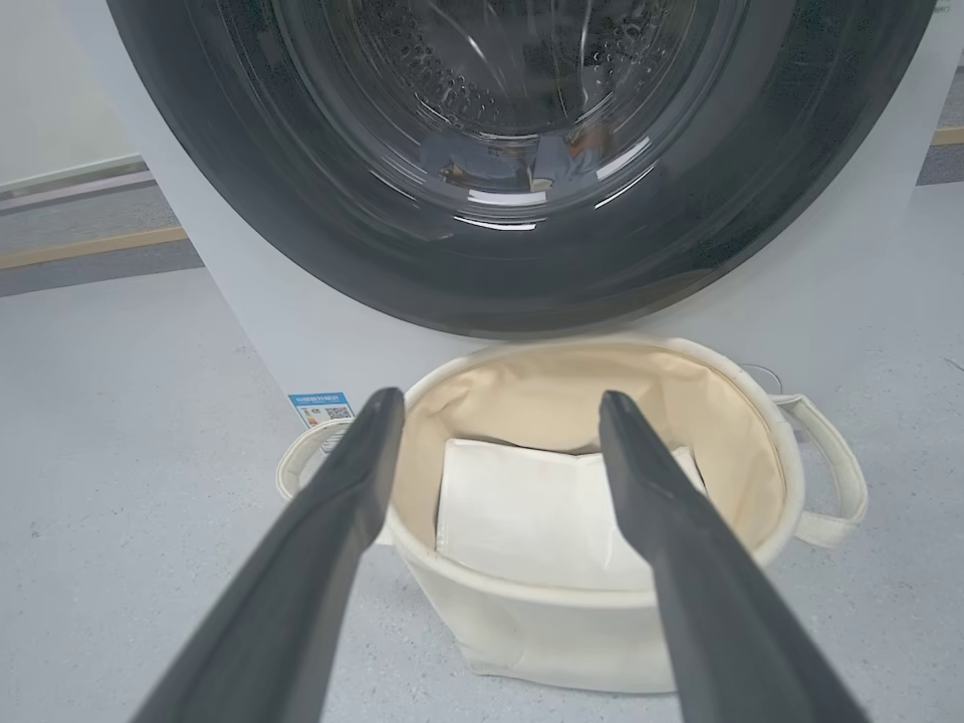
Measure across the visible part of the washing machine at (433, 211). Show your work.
Actual size ≈ 59.7 cm
Edges: (175, 211), (902, 211)
Size in the image = 902 - 175 = 727 px
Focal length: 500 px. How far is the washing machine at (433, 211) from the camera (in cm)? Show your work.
Depth = focal length · actual size / size in the image = 500 · 59.7 / 727 = 41.1 cm
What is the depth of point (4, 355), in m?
1.070
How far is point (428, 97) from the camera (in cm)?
41.0
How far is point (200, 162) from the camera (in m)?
0.337
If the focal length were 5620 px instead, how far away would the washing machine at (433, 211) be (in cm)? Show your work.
Depth = focal length · actual size / size in the image = 5620 · 59.7 / 727 = 461.5 cm
